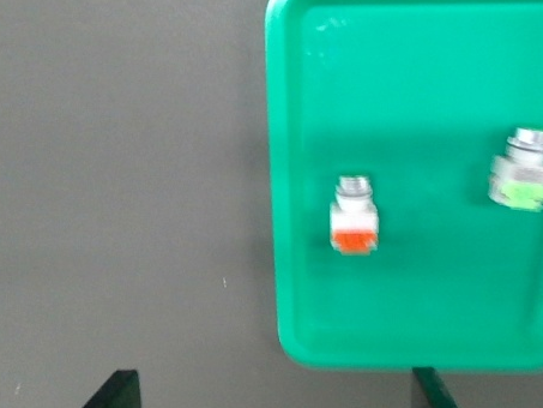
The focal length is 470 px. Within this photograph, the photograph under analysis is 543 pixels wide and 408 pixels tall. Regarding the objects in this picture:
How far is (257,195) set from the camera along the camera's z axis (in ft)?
1.32

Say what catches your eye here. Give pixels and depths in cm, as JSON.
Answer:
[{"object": "green tray", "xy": [315, 111], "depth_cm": 37.1}]

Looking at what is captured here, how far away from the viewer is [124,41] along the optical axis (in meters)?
0.37

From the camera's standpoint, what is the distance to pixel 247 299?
17.30 inches

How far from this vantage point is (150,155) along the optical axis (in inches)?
15.85

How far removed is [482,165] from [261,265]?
20.9 cm

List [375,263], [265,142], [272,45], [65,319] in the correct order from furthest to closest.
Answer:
[65,319]
[375,263]
[265,142]
[272,45]

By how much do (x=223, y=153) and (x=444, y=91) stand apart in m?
0.18

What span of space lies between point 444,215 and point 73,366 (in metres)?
0.40

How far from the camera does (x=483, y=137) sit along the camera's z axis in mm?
363

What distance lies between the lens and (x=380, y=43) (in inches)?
13.76

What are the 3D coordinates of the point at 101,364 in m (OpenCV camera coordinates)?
(-0.175, 0.166, 0.486)

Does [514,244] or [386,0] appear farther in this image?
[514,244]

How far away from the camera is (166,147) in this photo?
0.40 m

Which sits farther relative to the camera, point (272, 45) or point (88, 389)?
point (88, 389)

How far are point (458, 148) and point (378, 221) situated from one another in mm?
89

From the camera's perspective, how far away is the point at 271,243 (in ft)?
1.36

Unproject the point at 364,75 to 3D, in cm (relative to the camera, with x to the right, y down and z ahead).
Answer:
(7.3, -9.9, 35.8)
